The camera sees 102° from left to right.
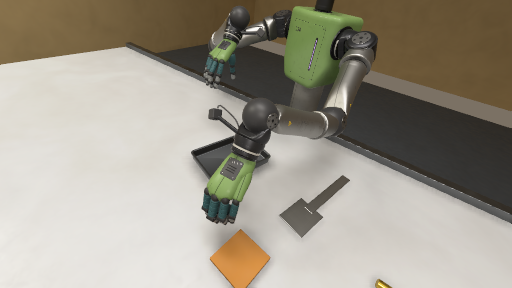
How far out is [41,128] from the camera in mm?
754

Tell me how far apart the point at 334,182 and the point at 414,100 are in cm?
409.8

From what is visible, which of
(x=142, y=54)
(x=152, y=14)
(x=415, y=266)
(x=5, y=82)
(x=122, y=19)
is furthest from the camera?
(x=152, y=14)

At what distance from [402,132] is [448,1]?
2920mm

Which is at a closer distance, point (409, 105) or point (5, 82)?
point (5, 82)

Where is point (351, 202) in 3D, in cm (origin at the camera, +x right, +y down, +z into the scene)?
(29.8, 18.2, 65.1)

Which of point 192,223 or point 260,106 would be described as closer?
point 260,106

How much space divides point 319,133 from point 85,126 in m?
0.847

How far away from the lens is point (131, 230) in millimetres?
508

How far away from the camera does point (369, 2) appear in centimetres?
435.0

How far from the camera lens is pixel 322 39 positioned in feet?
2.742

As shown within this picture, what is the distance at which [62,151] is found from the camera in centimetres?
68.0

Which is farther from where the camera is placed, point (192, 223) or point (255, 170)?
point (255, 170)

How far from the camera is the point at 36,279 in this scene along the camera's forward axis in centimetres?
41.3

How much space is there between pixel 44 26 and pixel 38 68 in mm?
2606

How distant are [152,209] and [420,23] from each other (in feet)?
18.107

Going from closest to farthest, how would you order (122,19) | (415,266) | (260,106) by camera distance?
(260,106), (415,266), (122,19)

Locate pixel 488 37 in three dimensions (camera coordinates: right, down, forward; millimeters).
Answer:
(4040, -1850, 3631)

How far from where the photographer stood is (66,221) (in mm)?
507

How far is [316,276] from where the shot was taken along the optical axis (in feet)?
1.558

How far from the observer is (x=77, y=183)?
1.947 ft

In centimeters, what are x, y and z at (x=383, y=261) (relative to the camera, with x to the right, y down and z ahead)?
(31.7, 29.2, 51.9)

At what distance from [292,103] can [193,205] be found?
77.7 cm
